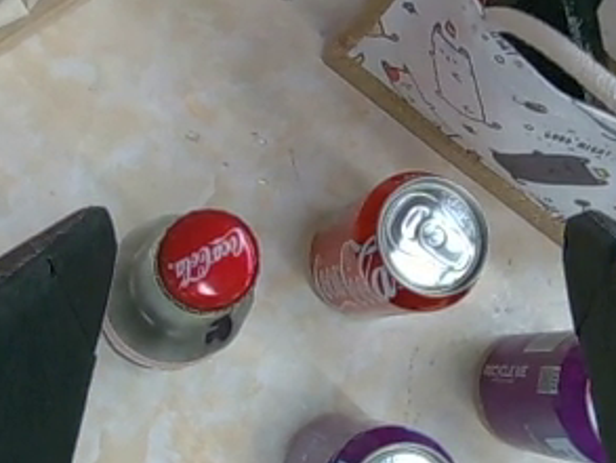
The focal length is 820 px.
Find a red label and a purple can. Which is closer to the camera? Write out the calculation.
Red label: pixel (209, 247), depth ≈ 21.5 cm
Purple can: pixel (537, 409), depth ≈ 40.2 cm
Comparison: 21.5 < 40.2
Answer: red label
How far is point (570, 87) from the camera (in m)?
0.368
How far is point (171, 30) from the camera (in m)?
0.485
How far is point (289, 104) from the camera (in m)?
0.492
